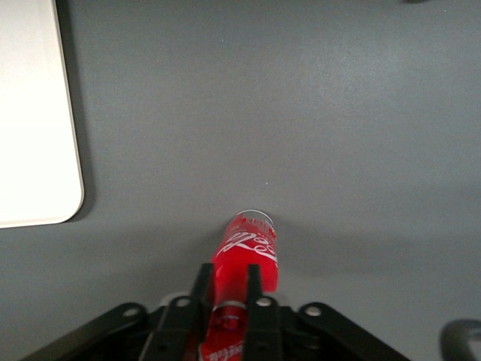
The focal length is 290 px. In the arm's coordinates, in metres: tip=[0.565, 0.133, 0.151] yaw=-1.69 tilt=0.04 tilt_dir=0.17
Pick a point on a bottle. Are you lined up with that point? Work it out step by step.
Bottle: pixel (248, 244)
Spot straight below the gripper: (225, 280)
Offset right in the image ≈ 0.012 m
Offset up in the image ≈ 0.008 m
Image right, in the arm's axes = (cos(yaw), sin(yaw)) = (cos(-1.69), sin(-1.69)) = (-0.119, -0.993)
Image up, in the arm's axes = (-sin(yaw), cos(yaw)) = (0.993, -0.119)
Move = offset right * image right + offset up * image up = 0.012 * (-0.119, -0.993) + 0.008 * (0.993, -0.119) = (0.007, -0.013) m
New position = tip + move = (0.565, 0.133) + (0.007, -0.013) = (0.572, 0.120) m
Length of the move = sqrt(0.007^2 + (-0.013)^2) = 0.015 m
Lined up (within 0.02 m)? 0.015 < 0.02, so yes
